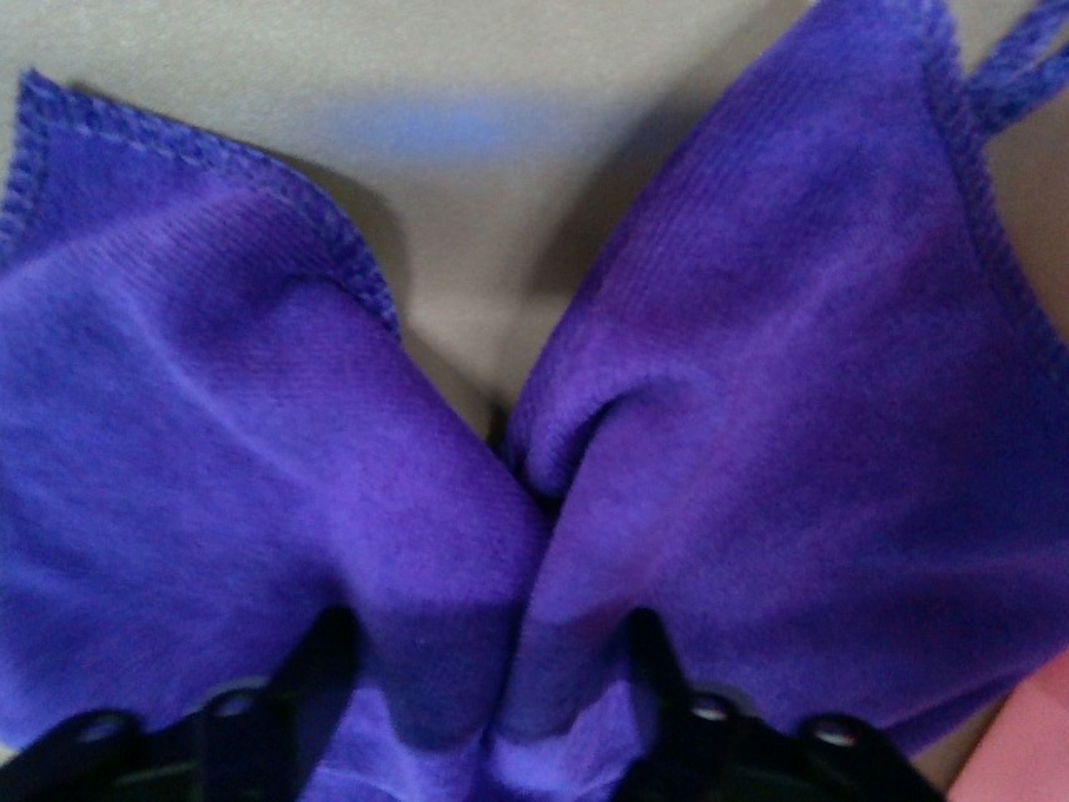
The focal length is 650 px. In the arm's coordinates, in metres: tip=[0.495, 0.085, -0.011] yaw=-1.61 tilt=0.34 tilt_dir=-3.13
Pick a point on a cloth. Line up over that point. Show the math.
Cloth: pixel (789, 435)
Spot straight below the gripper: (496, 639)
Gap right in the picture ≈ 0.061 m
Gap up in the picture ≈ 0.064 m
Picture right, in the arm's axes = (cos(yaw), sin(yaw)) = (cos(-1.61), sin(-1.61)) = (-0.039, -0.999)
Picture up, in the arm's axes = (-sin(yaw), cos(yaw)) = (0.999, -0.039)
Move = gap right × picture right + gap up × picture up = 0.061 × (-0.039, -0.999) + 0.064 × (0.999, -0.039) = (0.062, -0.063) m
Target = tip + move = (0.495, 0.085) + (0.062, -0.063) = (0.557, 0.022) m
Distance to move = √(0.062² + (-0.063)²) = 0.088 m
Lined up before moving (within 0.02 m)? 0.088 ≥ 0.02, so no
